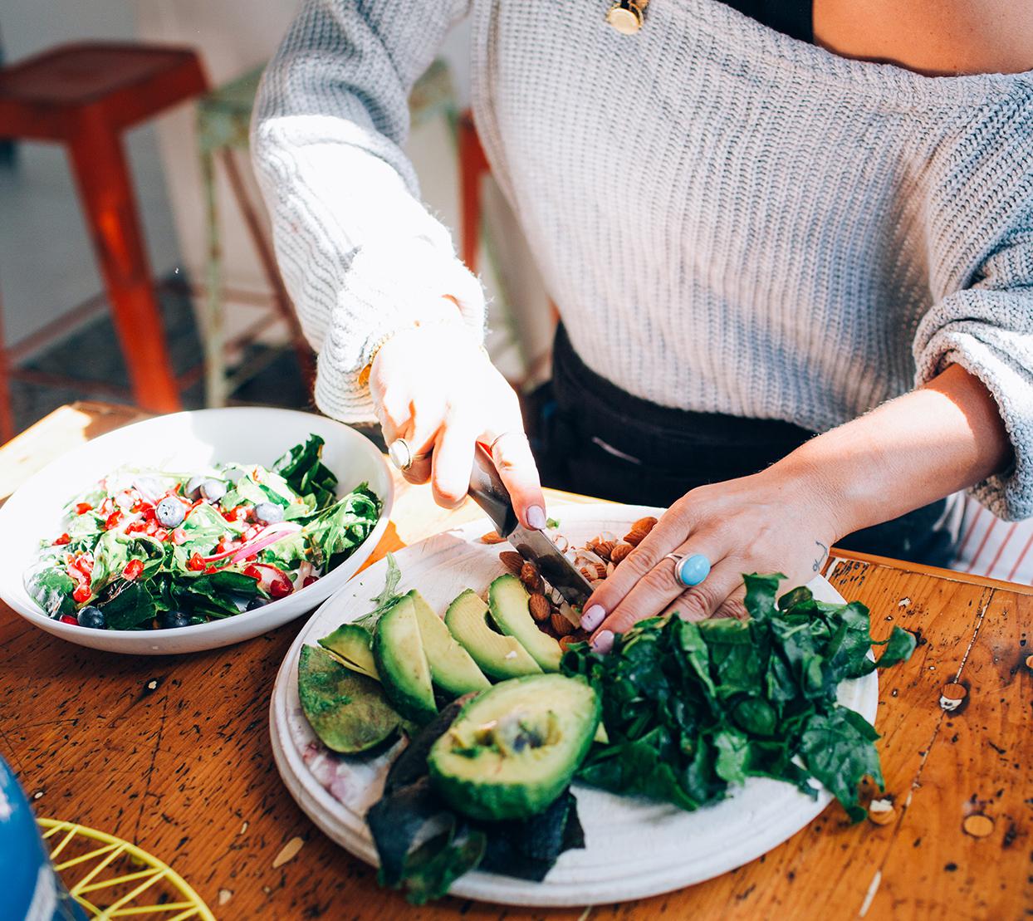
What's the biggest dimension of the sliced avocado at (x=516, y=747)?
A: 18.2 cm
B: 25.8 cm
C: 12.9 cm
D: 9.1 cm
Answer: D
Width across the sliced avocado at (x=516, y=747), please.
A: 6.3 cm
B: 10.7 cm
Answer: A
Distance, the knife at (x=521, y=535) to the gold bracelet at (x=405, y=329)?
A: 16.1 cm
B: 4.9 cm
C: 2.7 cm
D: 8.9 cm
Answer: A
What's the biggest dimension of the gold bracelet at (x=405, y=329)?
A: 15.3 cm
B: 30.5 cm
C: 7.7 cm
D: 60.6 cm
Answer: C
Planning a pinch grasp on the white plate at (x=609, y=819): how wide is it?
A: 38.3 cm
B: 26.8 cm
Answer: B
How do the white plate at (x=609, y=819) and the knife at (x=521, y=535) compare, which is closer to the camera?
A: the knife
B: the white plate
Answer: B
